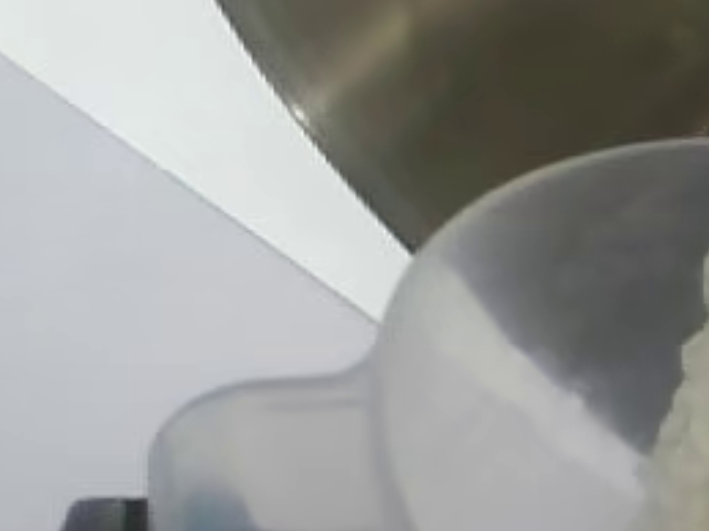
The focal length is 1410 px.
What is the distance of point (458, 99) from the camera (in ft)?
0.730

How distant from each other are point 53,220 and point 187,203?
5.6cm

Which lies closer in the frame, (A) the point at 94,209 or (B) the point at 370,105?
(B) the point at 370,105

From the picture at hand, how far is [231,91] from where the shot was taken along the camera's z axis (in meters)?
0.474

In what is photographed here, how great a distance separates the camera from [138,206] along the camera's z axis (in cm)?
55.7

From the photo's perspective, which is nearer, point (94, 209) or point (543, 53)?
point (543, 53)

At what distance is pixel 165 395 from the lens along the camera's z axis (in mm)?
504

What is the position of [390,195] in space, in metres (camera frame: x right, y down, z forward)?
(0.005, -0.011, 0.214)

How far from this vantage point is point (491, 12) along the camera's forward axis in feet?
0.746

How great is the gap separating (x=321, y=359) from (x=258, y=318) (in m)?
0.031

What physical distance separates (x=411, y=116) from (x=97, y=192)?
36.4 cm

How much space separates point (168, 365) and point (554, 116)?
0.306 m

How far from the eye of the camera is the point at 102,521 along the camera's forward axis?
0.357 feet

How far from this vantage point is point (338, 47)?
21.3 centimetres

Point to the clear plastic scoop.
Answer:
[595,496]

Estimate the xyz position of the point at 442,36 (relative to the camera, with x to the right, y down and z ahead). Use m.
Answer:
(0.014, -0.036, 0.222)

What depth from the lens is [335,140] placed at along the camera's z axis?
21.3 cm
